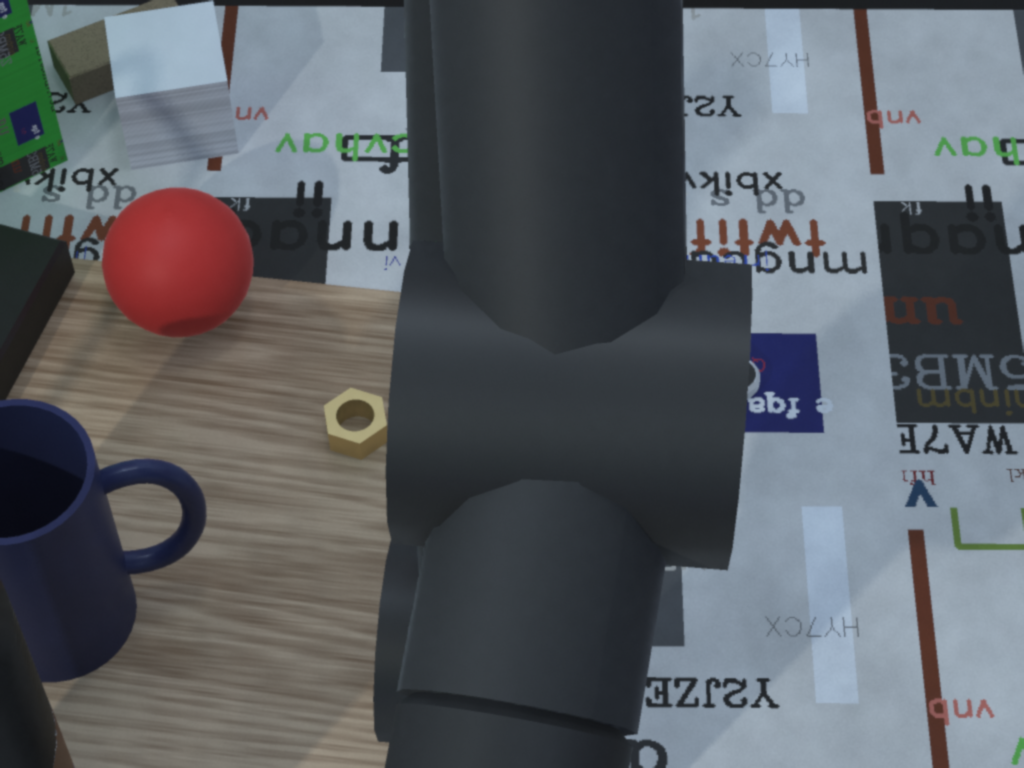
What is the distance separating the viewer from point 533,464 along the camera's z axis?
471 mm

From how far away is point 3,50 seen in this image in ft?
3.267

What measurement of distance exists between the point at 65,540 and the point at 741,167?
0.396 m

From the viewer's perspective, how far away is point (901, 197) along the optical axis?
1059 millimetres

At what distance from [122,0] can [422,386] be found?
1924 mm

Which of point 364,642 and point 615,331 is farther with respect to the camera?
point 364,642

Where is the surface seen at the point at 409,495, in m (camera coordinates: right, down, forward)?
(-0.022, 0.024, 0.478)

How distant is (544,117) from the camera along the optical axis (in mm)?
451

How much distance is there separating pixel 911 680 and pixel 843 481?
0.098 m

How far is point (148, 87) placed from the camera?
1.030 m

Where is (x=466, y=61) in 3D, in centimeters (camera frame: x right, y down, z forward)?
(-0.9, -6.6, 45.5)

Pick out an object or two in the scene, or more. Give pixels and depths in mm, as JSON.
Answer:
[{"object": "nut", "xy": [356, 408], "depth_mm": 984}, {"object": "mug", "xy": [81, 548], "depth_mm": 851}]

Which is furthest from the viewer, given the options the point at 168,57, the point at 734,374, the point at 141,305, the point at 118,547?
the point at 168,57

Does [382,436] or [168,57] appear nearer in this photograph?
[382,436]

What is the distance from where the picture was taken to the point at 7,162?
1049 mm

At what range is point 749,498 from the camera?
965 millimetres

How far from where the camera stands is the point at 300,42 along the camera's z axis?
111.6 cm

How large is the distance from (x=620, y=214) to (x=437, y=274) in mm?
44
